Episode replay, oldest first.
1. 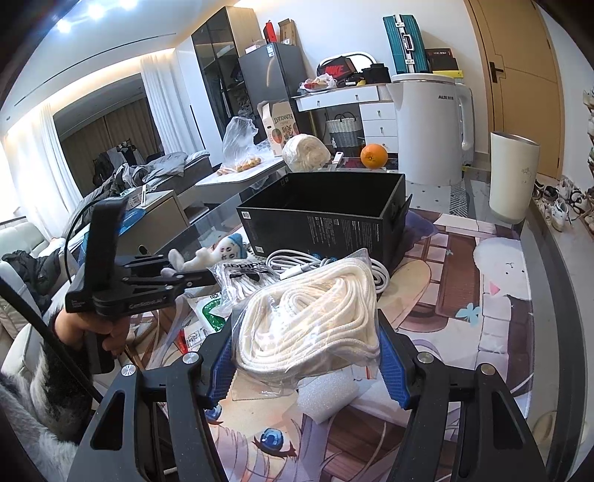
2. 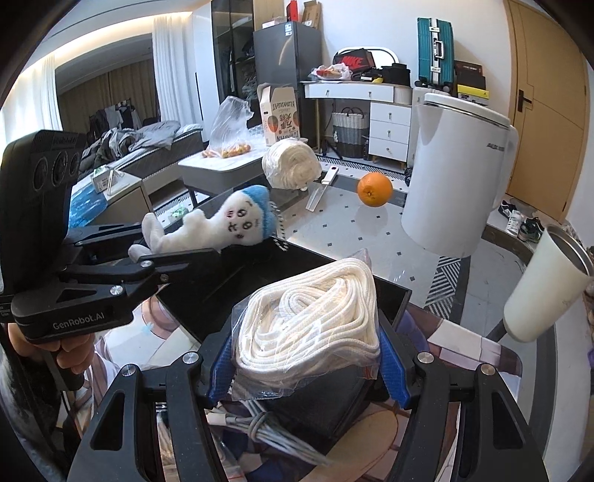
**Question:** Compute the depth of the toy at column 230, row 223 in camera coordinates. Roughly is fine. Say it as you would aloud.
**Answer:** Thirteen centimetres.

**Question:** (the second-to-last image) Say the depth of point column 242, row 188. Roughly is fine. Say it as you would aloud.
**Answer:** One hundred five centimetres.

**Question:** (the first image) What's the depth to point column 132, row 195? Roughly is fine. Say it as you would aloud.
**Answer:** Seventy centimetres.

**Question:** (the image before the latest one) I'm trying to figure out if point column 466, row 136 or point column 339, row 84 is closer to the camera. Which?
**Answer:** Point column 466, row 136.

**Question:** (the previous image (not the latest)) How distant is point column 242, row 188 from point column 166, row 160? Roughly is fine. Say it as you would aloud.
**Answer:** One hundred forty-one centimetres.

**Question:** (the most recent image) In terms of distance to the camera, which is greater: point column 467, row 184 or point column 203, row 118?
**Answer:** Point column 203, row 118.

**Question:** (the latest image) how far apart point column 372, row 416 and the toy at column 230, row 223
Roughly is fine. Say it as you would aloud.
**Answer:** Eighteen centimetres.

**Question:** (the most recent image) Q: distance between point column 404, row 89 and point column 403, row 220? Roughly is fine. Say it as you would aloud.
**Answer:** One hundred sixty-five centimetres.

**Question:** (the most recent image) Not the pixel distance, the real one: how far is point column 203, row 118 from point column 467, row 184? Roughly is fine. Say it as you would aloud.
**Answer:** Three hundred fifty-four centimetres.

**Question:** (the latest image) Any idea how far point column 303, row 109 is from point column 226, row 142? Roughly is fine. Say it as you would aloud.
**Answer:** One hundred twenty-four centimetres.

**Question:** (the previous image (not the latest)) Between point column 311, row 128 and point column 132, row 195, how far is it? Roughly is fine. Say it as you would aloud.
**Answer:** Two hundred one centimetres.

